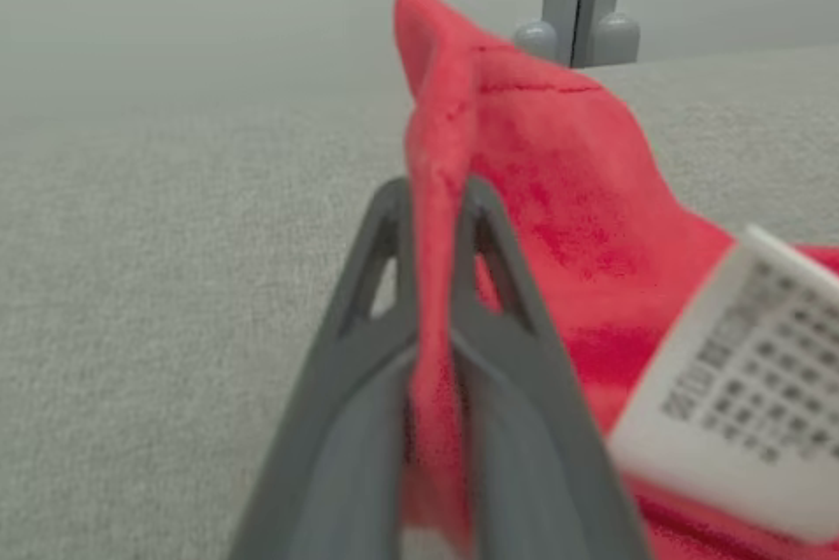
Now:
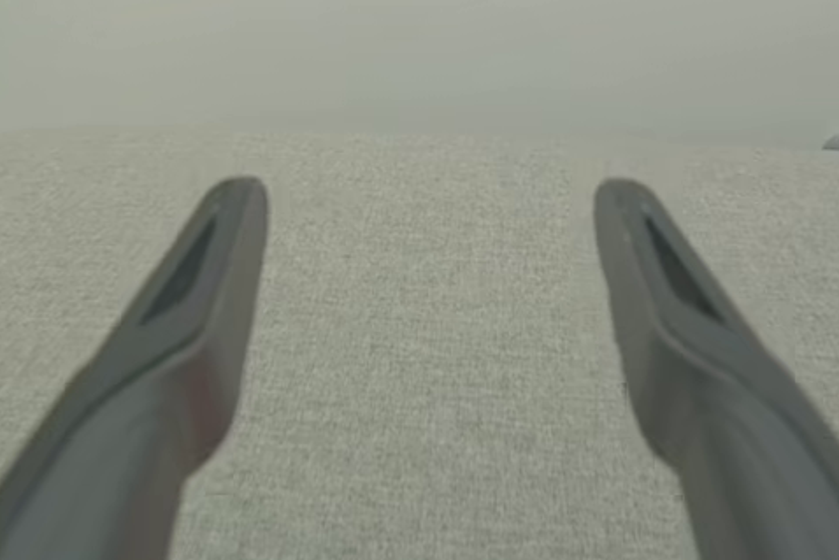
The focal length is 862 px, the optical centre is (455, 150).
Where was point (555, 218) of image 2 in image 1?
[120, 269]
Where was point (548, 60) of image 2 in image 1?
out of view
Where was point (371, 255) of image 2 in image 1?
out of view
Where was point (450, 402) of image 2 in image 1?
out of view
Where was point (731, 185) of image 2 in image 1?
[358, 167]
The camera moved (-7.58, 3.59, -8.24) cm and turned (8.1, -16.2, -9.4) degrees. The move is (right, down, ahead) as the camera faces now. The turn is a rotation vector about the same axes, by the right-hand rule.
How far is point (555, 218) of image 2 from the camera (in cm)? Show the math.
In image 1: (120, 269)
Lens distortion: small
Corrected for the turn = (120, 269) rotated by (-8.1, 16.2, 9.4) degrees = (350, 349)
Shift in x = 350 - 555 = -205 px
Pixels from centre = 350 - 455 = -105 px
Depth = (focal length × move right - pixels from centre × move ahead) / shift = (862 × (-7.58) - (-105) × (-8.24)) / (-205) = (-6533.96 - 865.2) / (-205) = -7399.16 / (-205) = 36.1 cm
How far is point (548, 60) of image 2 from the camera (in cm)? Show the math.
In image 1: out of view, so can't triangulate
Depth ≈ 71.6 cm
